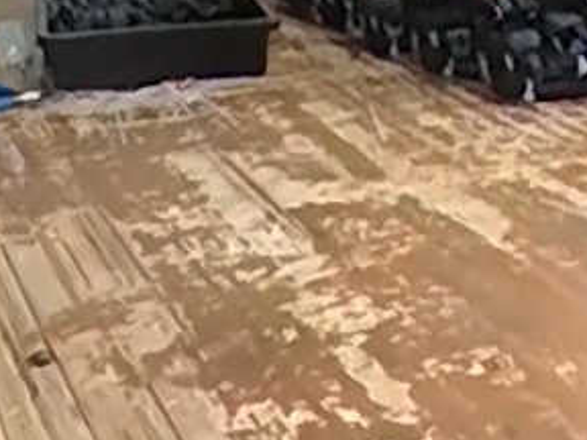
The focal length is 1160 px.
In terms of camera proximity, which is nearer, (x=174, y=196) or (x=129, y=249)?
(x=129, y=249)

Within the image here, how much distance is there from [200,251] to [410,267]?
0.486 feet

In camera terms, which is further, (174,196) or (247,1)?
(247,1)

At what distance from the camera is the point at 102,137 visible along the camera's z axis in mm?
1035

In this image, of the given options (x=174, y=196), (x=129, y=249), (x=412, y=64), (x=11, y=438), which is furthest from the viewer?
(x=412, y=64)

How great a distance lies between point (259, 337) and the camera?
2.347 feet

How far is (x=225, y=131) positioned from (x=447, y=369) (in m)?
0.42

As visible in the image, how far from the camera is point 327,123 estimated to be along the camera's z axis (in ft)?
3.54

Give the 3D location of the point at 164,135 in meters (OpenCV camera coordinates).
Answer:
(-0.117, -0.077, 1.044)

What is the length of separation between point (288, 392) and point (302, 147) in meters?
0.38

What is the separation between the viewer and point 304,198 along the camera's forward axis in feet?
3.00

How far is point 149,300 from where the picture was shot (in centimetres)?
76.3

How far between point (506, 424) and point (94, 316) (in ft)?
0.88

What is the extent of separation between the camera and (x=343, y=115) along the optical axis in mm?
1091

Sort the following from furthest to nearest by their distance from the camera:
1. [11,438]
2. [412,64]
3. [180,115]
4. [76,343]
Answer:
[412,64], [180,115], [76,343], [11,438]

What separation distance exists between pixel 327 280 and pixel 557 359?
164mm

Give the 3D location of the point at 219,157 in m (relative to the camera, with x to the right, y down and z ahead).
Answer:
(-0.064, -0.053, 0.990)

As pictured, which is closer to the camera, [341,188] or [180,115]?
[341,188]

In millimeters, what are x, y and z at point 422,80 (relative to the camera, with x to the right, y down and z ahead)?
(130, -141, 1177)

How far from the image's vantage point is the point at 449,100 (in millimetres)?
1123

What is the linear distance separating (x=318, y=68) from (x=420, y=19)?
0.12m

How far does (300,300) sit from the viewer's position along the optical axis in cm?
75.9

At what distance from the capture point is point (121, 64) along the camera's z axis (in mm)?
1162
